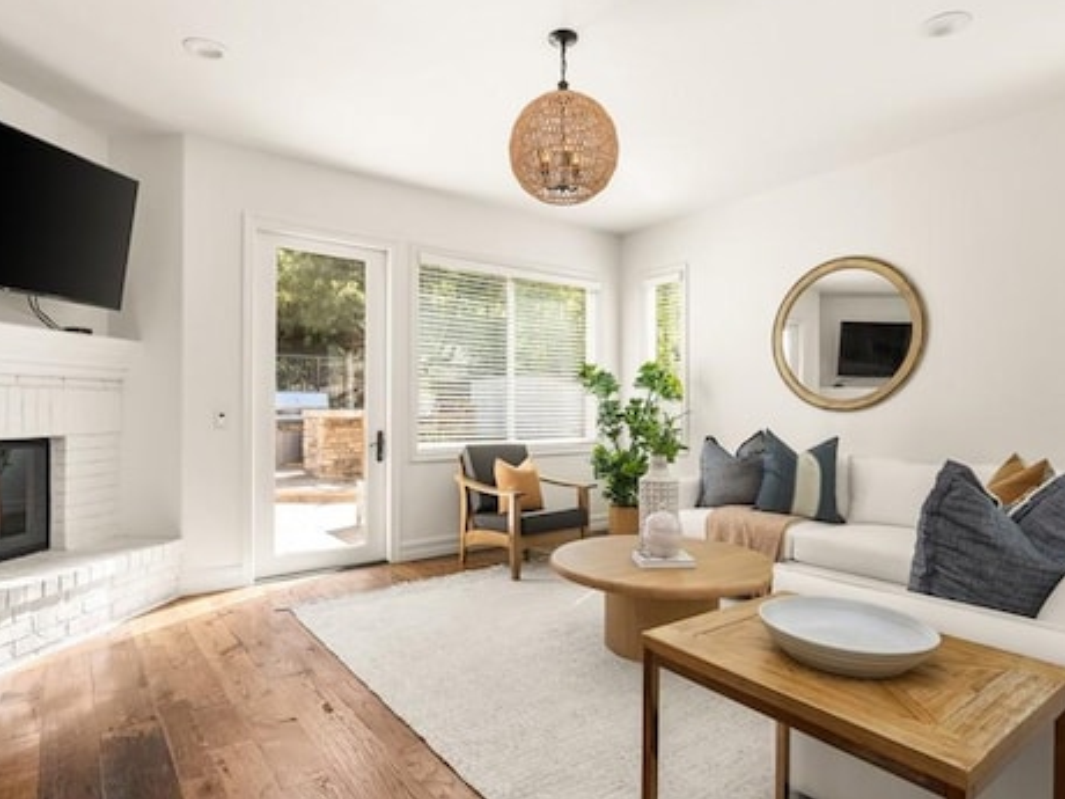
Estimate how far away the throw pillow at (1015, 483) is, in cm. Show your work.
Endpoints: (994, 498), (1046, 458)
Physical size ≈ 29.4 cm
Size in the image = √((1046 - 994)² + (498 - 458)²) = 66 px
Focal length ≈ 650 px
Distance from the camera = focal length × physical size / size in the image = 650 × 29.4 / 66 = 289.5 cm
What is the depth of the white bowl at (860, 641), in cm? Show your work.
Endpoints: (758, 612), (940, 644)
Physical size ≈ 37.0 cm
Size in the image = √((940 - 758)² + (644 - 612)²) = 185 px
Distance from the camera = focal length × physical size / size in the image = 650 × 37.0 / 185 = 130.0 cm
